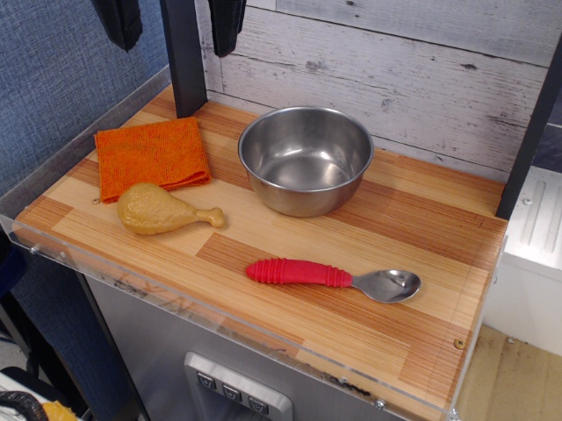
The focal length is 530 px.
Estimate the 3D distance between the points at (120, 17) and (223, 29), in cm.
5.4
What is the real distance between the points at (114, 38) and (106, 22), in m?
0.010
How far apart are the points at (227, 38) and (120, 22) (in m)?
0.056
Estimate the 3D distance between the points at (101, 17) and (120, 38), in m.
0.014
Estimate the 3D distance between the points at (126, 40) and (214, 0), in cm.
5.8
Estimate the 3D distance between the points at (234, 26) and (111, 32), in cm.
6.6
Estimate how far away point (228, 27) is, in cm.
27.5
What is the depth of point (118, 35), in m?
0.285
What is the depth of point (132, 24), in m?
0.296
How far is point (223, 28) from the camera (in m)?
0.276
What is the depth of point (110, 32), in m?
0.284
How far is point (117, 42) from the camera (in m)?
0.289
